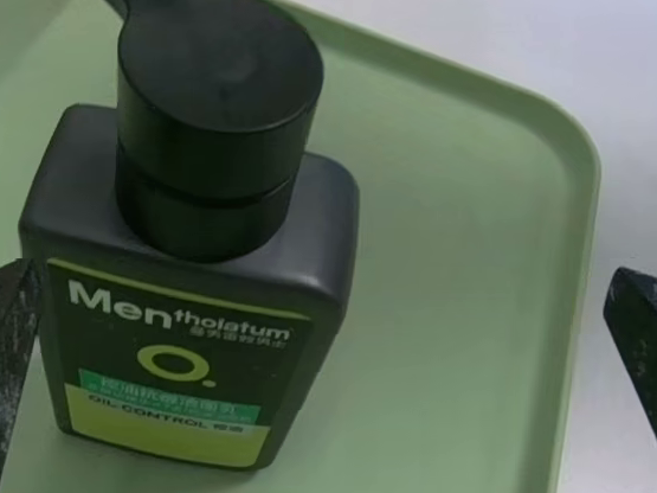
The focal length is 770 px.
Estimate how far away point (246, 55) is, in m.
0.117
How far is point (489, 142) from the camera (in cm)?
31.0
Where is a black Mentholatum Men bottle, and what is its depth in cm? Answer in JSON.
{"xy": [187, 215], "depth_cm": 12.7}
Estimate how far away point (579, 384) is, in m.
0.258
